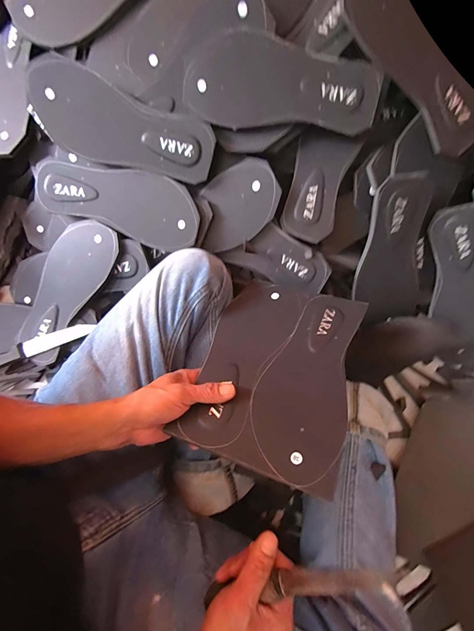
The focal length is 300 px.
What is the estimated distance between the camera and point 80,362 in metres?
0.399

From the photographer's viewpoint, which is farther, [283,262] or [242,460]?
[283,262]

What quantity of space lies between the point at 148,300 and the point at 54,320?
7.74 inches

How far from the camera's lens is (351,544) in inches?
14.36

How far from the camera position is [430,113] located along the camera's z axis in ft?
1.309

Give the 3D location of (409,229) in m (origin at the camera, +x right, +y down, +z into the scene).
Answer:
(0.254, -0.127, 0.443)

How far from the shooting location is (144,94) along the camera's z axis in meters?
0.406

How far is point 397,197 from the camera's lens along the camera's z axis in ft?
1.388

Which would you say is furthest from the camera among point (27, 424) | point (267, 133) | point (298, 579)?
point (267, 133)

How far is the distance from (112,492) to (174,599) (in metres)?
0.134

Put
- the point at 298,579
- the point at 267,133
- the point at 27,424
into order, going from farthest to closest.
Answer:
the point at 267,133 → the point at 27,424 → the point at 298,579

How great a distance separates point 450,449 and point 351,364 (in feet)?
0.611

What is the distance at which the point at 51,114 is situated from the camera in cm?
40.8

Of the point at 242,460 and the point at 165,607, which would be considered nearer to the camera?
the point at 242,460

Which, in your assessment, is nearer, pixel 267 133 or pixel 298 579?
pixel 298 579

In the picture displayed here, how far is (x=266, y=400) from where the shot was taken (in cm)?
33.0

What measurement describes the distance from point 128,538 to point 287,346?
11.49 inches

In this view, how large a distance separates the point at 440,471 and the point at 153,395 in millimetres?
440

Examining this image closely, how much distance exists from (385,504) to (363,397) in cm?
13.9

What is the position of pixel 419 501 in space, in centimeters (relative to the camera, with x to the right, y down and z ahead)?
(27.6, 28.1, 45.5)

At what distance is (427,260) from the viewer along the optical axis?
18.83 inches

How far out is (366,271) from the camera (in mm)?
480

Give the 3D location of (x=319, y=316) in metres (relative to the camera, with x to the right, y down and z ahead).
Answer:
(0.110, 0.001, 0.404)
